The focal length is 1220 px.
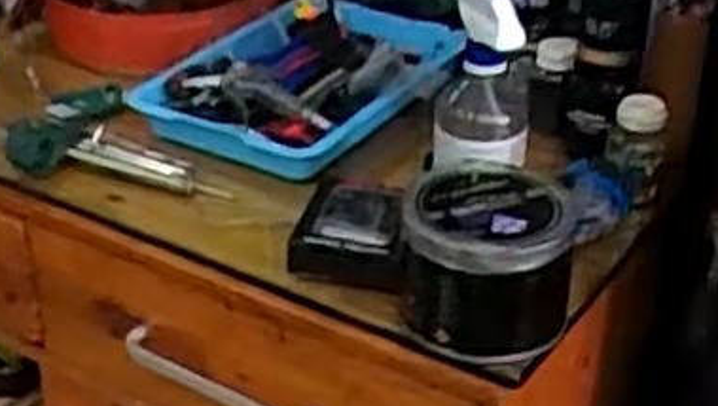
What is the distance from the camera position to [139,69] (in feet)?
4.500

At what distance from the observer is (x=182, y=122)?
116.3cm

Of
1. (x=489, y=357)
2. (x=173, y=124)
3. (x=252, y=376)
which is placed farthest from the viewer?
(x=173, y=124)

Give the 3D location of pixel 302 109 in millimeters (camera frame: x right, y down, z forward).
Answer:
(-54, -88, 1159)

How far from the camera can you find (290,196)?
44.63 inches

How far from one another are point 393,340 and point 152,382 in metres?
0.267

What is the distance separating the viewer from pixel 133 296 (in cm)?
107.8

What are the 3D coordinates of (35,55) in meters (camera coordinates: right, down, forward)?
(-0.400, -0.182, 1.492)

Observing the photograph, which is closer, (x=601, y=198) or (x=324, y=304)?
(x=324, y=304)

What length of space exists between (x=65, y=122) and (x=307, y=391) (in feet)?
1.261

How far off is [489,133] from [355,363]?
21.2 cm

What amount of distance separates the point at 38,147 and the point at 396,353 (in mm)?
426

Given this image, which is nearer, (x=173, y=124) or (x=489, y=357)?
(x=489, y=357)

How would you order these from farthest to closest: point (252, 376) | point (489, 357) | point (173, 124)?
point (173, 124)
point (252, 376)
point (489, 357)

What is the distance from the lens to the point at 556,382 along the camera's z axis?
111.3cm

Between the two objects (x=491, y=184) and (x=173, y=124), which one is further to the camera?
(x=173, y=124)

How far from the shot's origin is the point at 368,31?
1369mm

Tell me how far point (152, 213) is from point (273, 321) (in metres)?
0.164

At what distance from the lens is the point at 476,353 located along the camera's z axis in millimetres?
925

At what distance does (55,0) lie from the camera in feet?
4.504

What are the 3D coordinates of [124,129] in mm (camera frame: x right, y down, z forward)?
(-230, -72, 1188)

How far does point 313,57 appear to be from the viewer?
132.3 cm

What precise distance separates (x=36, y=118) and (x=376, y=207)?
0.372 metres
